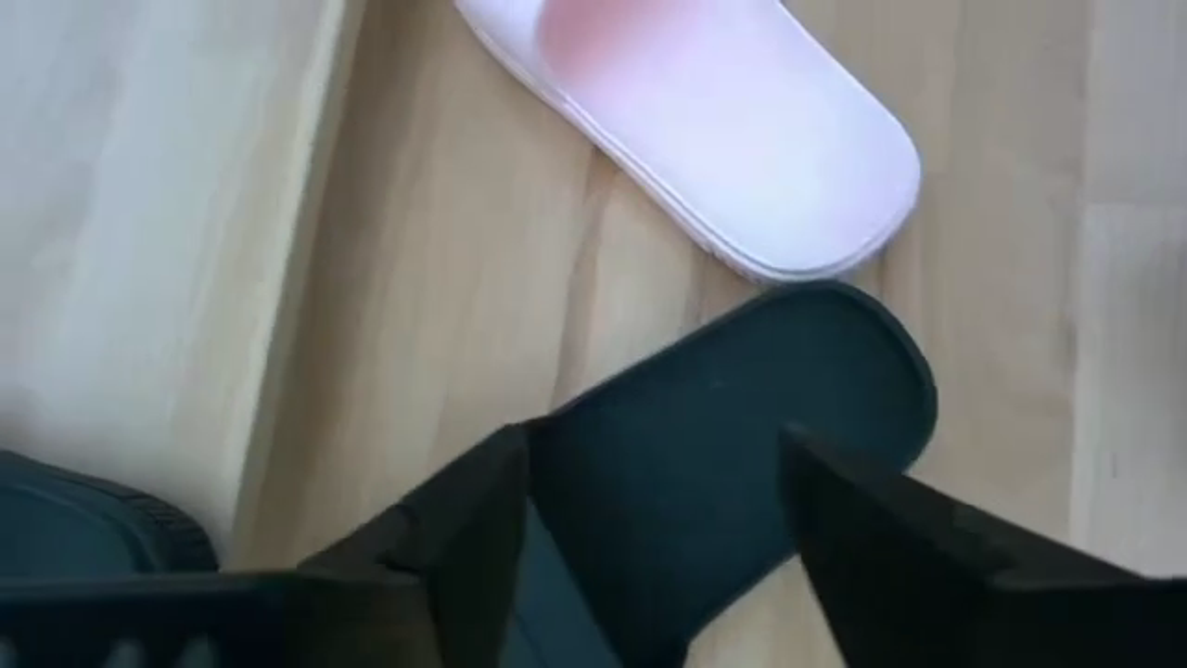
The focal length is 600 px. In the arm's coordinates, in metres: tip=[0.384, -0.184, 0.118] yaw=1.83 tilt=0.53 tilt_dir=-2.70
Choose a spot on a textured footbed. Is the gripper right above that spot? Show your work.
Textured footbed: at (657, 451)
Where the gripper would land: (659, 444)
Gap right in the picture: about -0.001 m
Gap up in the picture: about -0.003 m
Picture right, in the arm's axes = (cos(yaw), sin(yaw)) = (cos(1.83), sin(1.83)) = (-0.256, 0.967)
Picture up, in the arm's axes = (-sin(yaw), cos(yaw)) = (-0.967, -0.256)
Move = gap right * picture right + gap up * picture up = -0.001 * (-0.256, 0.967) + (-0.003) * (-0.967, -0.256) = (0.003, 0.000) m
New position = tip + move = (0.384, -0.184) + (0.003, 0.000) = (0.387, -0.184) m
Length of the move = sqrt(0.003^2 + 0.000^2) = 0.003 m
Lined up (within 0.02 m)? 0.003 < 0.02, so yes
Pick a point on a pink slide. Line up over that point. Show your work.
Pink slide: at (698, 84)
Where the gripper would land: (659, 444)
Gap right in the picture: about 0.016 m
Gap up in the picture: about 0.132 m
Picture right, in the arm's axes = (cos(yaw), sin(yaw)) = (cos(1.83), sin(1.83)) = (-0.256, 0.967)
Picture up, in the arm's axes = (-sin(yaw), cos(yaw)) = (-0.967, -0.256)
Move = gap right * picture right + gap up * picture up = 0.016 * (-0.256, 0.967) + 0.132 * (-0.967, -0.256) = (-0.132, -0.018) m
New position = tip + move = (0.384, -0.184) + (-0.132, -0.018) = (0.252, -0.202) m
Length of the move = sqrt((-0.132)^2 + (-0.018)^2) = 0.133 m
Lined up before the move (within 0.02 m)? 0.133 >= 0.02, so no
